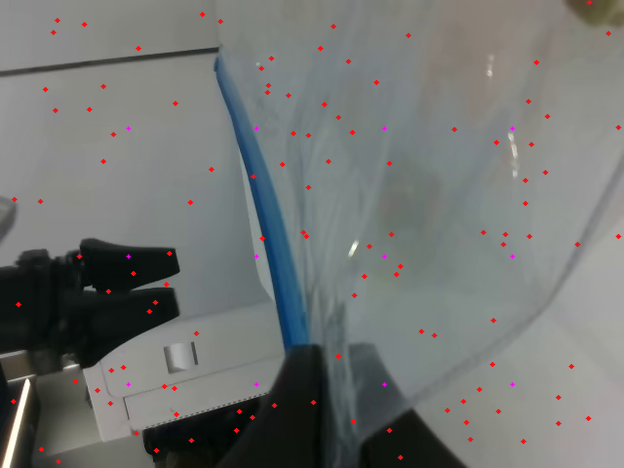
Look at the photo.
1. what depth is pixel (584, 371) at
approx. 0.216 meters
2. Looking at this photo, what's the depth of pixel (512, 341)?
approx. 0.252 meters
